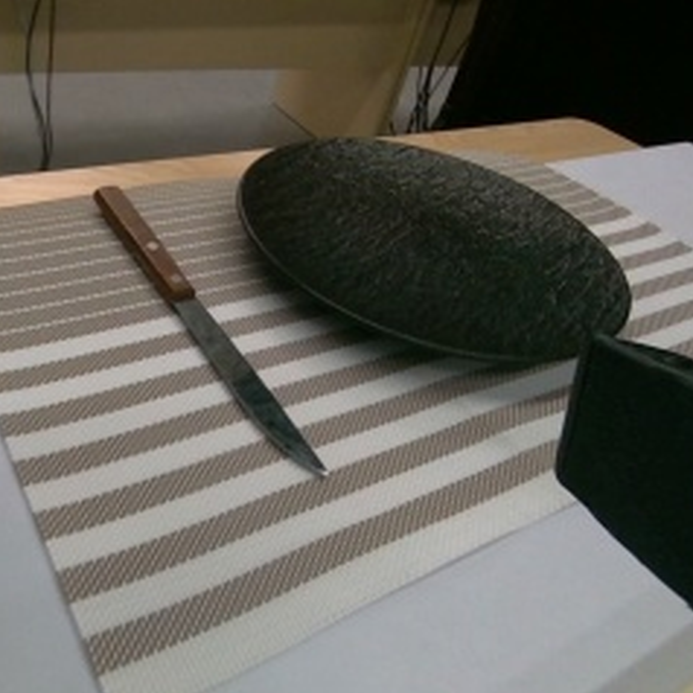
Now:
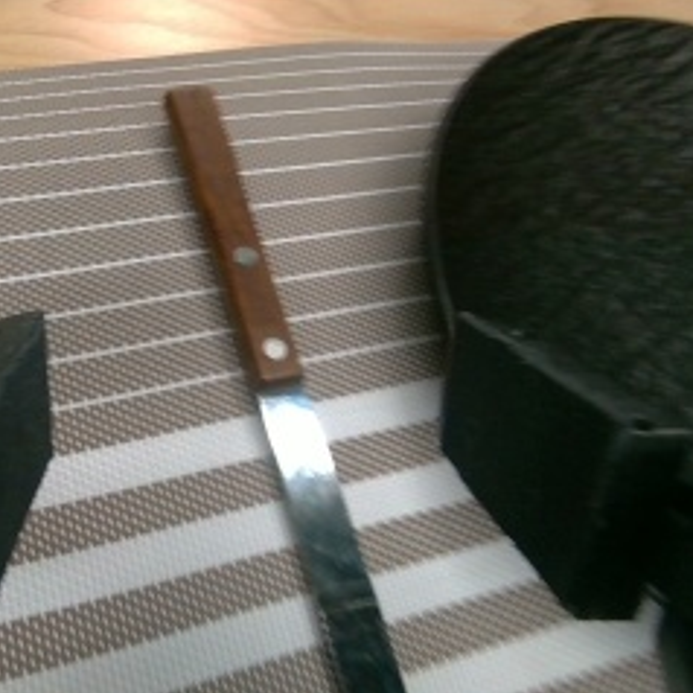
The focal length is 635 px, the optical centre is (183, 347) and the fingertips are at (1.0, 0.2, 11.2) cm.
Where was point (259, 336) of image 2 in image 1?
[167, 276]
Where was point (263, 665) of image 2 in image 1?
[200, 410]
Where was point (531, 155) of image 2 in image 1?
[295, 197]
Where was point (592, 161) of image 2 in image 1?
[329, 197]
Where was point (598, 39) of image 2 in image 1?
[317, 147]
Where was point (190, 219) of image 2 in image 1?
[121, 244]
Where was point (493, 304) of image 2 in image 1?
[288, 251]
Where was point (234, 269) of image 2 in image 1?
[147, 253]
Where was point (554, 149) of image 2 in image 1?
[307, 194]
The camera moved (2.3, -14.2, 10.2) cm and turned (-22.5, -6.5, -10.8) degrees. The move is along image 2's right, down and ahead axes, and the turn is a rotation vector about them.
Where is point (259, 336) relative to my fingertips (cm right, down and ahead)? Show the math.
Match in image 1: (167, 276)
Lens distortion: small
With the camera's turn undone = (167, 276) rotated by (22.5, 6.5, 10.8) degrees = (284, 2)
Shift in y = 2 − 336 = -334 px
Pixels from centre = 2 − 347 = -345 px
Depth = (focal length × move down − pixels from centre × move ahead) / shift = (635 × (-14.2) − (-345) × 10.2) / (-334) = (-9017 − (-3519)) / (-334) = -5498 / (-334) = 16.5 cm
Right of the camera = (x − centre x) × depth / focal length = (259 − 183) × 16.5 / 635 = 2.0 cm
Down from the camera = (y − centre y) × depth / focal length = (336 − 347) × 16.5 / 635 = -0.3 cm
From the fingertips = (right, down, depth) − fingertips = (2.0, -0.3, 16.5) − (1.0, 0.2, 11.2) = (1.0, -0.5, 5.3) cm
Between the fingers? no
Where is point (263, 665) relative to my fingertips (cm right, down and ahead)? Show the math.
Match in image 1: (200, 410)
Lens distortion: small
With the camera's turn undone = (200, 410) rotated by (22.5, 6.5, 10.8) degrees = (287, 165)
Shift in y = 165 − 665 = -500 px
Pixels from centre = 165 − 347 = -182 px
Depth = (focal length × move down − pixels from centre × move ahead) / shift = (635 × (-14.2) − (-182) × 10.2) / (-500) = (-9017 − (-1856.4)) / (-500) = -7160.6 / (-500) = 14.3 cm
Right of the camera = (x − centre x) × depth / focal length = (263 − 183) × 14.3 / 635 = 1.8 cm
Down from the camera = (y − centre y) × depth / focal length = (665 − 347) × 14.3 / 635 = 7.2 cm
From the fingertips = (right, down, depth) − fingertips = (1.8, 7.2, 14.3) − (1.0, 0.2, 11.2) = (0.8, 7.0, 3.1) cm
Between the fingers? no
